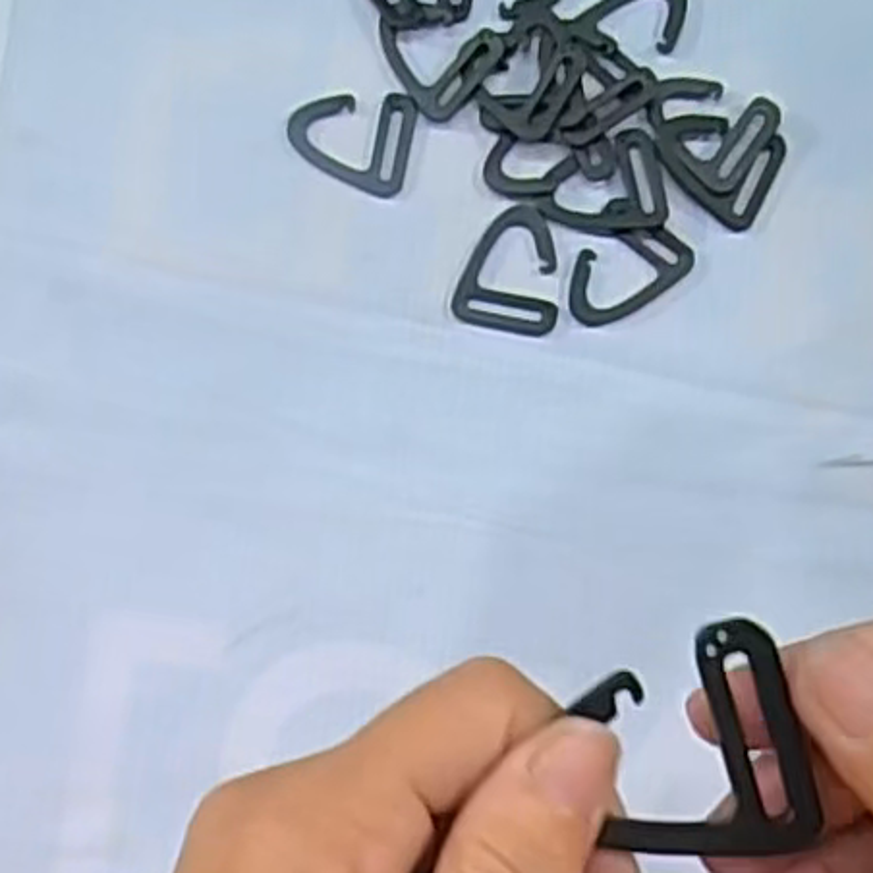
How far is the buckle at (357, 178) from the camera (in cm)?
40.9
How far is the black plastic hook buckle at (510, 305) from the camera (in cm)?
40.5
